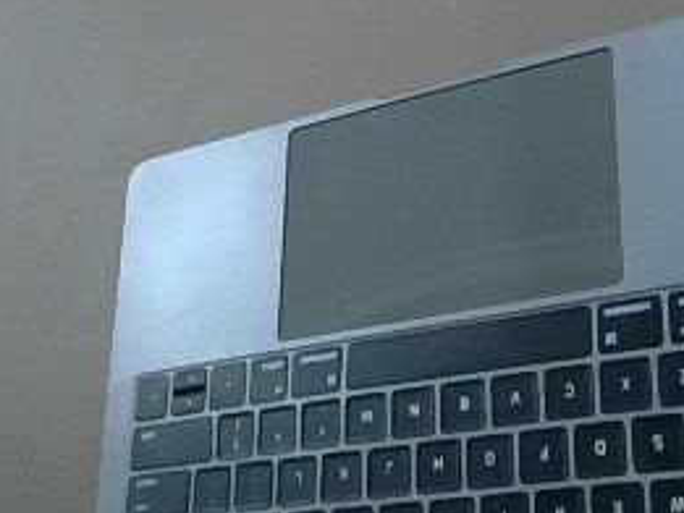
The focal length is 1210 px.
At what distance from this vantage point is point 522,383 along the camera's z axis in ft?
1.25

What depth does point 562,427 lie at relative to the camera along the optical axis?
370mm

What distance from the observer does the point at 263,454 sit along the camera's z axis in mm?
435

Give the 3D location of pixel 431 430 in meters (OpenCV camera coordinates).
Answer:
(0.029, 0.057, 0.397)

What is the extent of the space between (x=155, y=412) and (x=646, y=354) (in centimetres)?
19.8

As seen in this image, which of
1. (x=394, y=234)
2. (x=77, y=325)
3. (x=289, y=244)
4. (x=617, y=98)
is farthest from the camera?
(x=77, y=325)

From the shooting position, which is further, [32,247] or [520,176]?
[32,247]

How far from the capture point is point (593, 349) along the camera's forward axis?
1.217ft

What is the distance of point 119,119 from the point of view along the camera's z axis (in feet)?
1.78

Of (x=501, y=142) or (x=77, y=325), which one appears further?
(x=77, y=325)

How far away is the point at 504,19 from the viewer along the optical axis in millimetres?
438

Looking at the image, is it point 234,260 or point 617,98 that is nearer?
point 617,98

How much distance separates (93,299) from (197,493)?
112 mm

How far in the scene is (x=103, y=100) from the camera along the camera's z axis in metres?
0.56

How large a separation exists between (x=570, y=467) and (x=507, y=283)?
0.214ft

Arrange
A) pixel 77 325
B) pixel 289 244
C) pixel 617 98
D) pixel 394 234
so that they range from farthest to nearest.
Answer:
pixel 77 325 > pixel 289 244 > pixel 394 234 > pixel 617 98

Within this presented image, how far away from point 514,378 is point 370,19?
16.7cm

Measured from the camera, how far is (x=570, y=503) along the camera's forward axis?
361 millimetres

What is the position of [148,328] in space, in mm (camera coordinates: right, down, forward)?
(-75, 28, 488)

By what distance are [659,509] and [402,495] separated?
0.09 m

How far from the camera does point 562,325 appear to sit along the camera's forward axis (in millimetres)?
379

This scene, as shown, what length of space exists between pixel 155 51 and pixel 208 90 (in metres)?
0.04

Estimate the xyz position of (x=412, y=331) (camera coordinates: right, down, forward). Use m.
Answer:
(0.024, 0.025, 0.413)
